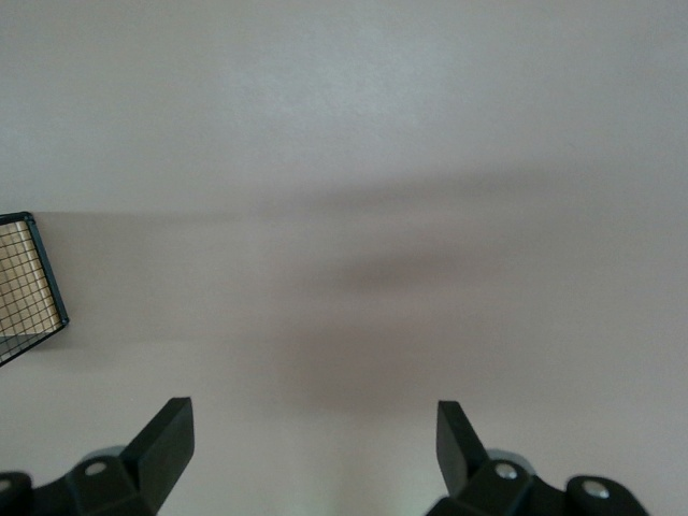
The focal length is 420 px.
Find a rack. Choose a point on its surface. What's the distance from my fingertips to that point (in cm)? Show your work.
Where the fingertips would meet: pixel (319, 411), depth ~ 16.4 cm
Rack: pixel (27, 286), depth ~ 51.3 cm
Forward = object depth - fingertip depth = 51.3 - 16.4 = 34.9 cm
Right of the fingertips ~ -38.7 cm
Down from the fingertips ~ -2.6 cm
Straight-line distance = sqrt(forward**2 + right**2 + down**2) = sqrt(34.9**2 + (-38.7)**2 + (-2.6)**2) = 52.2 cm
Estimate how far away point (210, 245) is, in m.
0.517
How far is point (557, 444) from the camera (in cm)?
56.8
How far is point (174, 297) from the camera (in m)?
0.543
